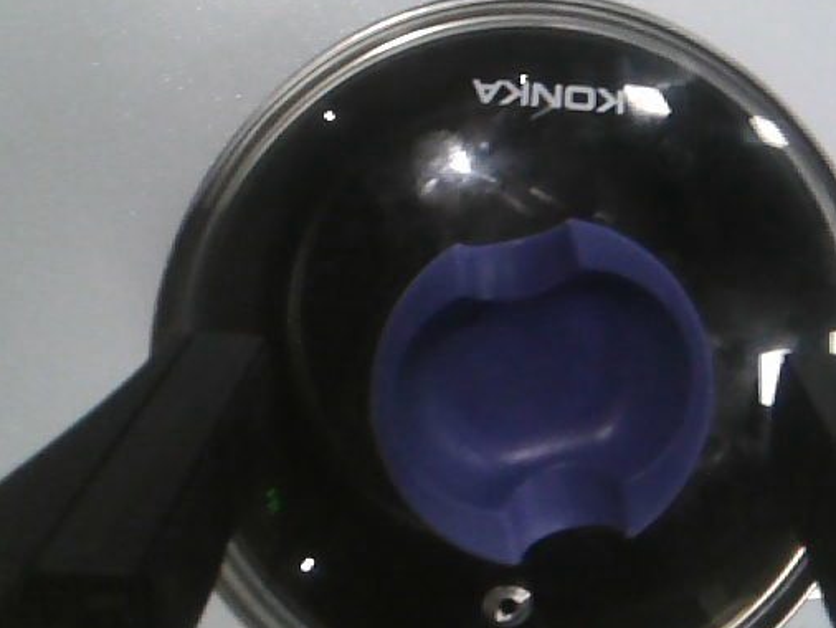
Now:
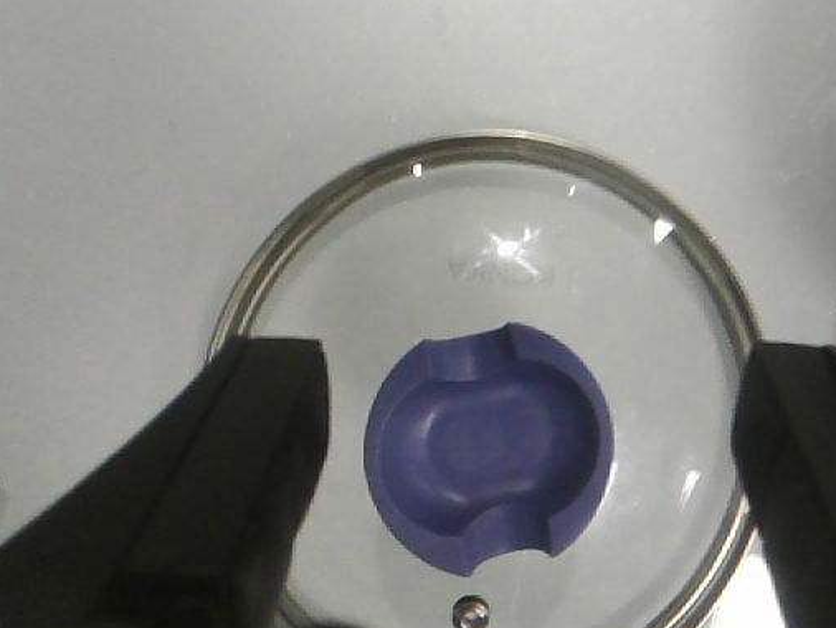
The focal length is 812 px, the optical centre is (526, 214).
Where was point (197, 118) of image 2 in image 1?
out of view
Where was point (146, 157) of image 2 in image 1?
out of view
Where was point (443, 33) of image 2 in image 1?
out of view
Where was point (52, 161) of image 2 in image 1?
out of view
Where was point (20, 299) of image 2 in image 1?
out of view
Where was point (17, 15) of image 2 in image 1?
out of view
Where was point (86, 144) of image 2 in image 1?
out of view
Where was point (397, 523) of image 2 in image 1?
moved
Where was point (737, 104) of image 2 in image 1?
[131, 327]
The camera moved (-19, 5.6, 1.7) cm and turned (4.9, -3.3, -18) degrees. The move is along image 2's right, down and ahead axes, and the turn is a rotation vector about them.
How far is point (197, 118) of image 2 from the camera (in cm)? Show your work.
Match in image 1: out of view, so can't triangulate
Estimated depth ≈ 25.2 cm
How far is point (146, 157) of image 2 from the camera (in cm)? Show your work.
Match in image 1: out of view, so can't triangulate
Estimated depth ≈ 25.0 cm
